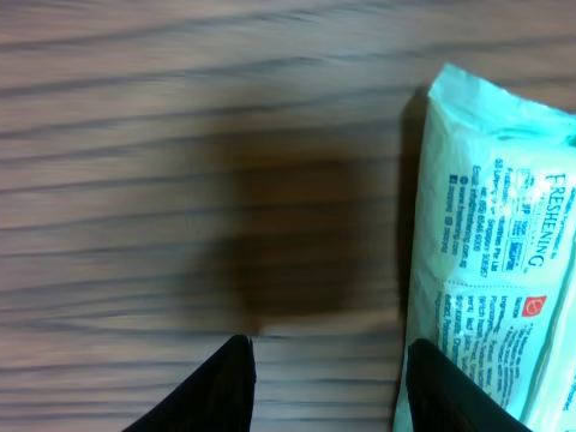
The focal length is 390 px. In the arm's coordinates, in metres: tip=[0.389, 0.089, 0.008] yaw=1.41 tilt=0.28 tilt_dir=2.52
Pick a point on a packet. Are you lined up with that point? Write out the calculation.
Packet: pixel (567, 301)
Spot straight below the gripper: (327, 329)
Error right in the picture ≈ 0.060 m
Error up in the picture ≈ 0.013 m
Picture right, in the arm's axes = (cos(yaw), sin(yaw)) = (cos(1.41), sin(1.41)) = (0.160, 0.987)
Picture up, in the arm's axes = (-sin(yaw), cos(yaw)) = (-0.987, 0.160)
Move = error right · picture right + error up · picture up = 0.060 · (0.160, 0.987) + 0.013 · (-0.987, 0.160) = (-0.003, 0.061) m
Target = tip + move = (0.389, 0.089) + (-0.003, 0.061) = (0.386, 0.150) m
Distance to move = √((-0.003)² + 0.061²) = 0.061 m
Lined up (within 0.02 m)? 0.061 ≥ 0.02, so no
